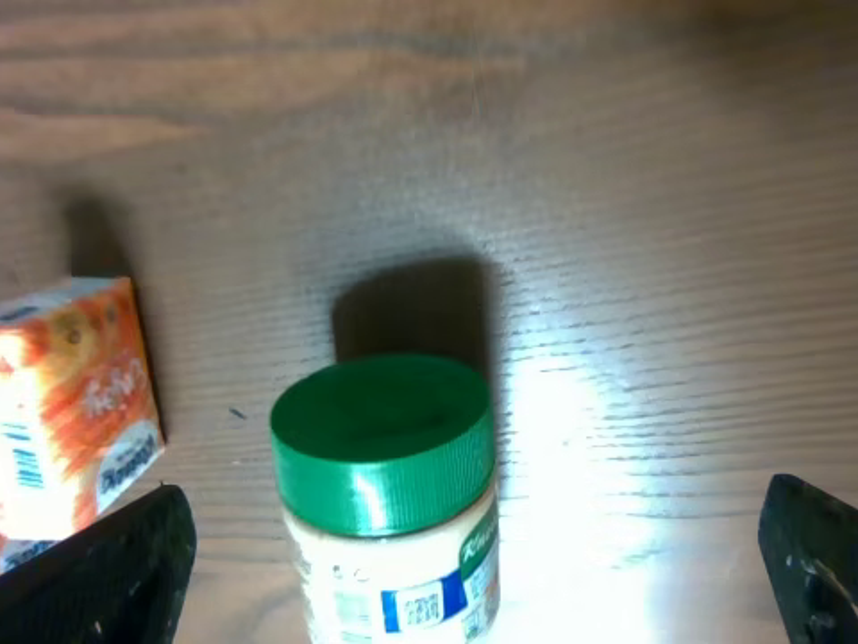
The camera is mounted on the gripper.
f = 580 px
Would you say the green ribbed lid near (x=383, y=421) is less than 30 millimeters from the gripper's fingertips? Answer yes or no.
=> no
